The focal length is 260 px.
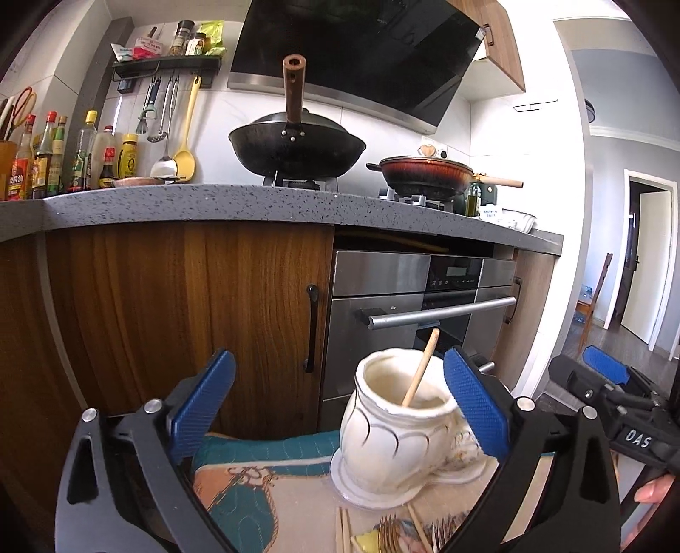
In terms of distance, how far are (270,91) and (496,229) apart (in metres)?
0.845

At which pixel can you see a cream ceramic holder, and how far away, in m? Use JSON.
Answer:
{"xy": [391, 438], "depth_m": 0.153}

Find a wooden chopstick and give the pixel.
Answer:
(421,368)

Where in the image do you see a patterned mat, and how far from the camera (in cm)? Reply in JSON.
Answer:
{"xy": [264, 489], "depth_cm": 19.1}

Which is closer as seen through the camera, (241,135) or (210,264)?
(210,264)

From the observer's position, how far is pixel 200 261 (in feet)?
1.027

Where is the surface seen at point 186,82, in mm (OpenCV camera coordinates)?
(-498, -652, 576)

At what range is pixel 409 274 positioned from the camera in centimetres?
46.8

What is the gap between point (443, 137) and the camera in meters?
1.095

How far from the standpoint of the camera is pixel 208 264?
0.319 metres

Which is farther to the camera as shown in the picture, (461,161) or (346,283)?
(461,161)

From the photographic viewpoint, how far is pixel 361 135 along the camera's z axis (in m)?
0.930

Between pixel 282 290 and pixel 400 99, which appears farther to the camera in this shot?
pixel 400 99

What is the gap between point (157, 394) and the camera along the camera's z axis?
0.324 m

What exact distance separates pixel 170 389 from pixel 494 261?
75.5 centimetres

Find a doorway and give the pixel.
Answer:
(642, 264)

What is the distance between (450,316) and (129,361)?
0.579 m

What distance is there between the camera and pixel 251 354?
1.244 feet

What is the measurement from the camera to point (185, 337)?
1.077 ft

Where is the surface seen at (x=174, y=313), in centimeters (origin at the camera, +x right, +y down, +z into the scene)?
(-22.7, 4.8, 31.3)

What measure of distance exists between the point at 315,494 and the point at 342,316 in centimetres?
28.1

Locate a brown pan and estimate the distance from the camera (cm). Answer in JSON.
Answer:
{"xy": [425, 172], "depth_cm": 68.7}

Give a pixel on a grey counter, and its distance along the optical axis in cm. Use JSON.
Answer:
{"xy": [255, 204], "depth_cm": 30.0}
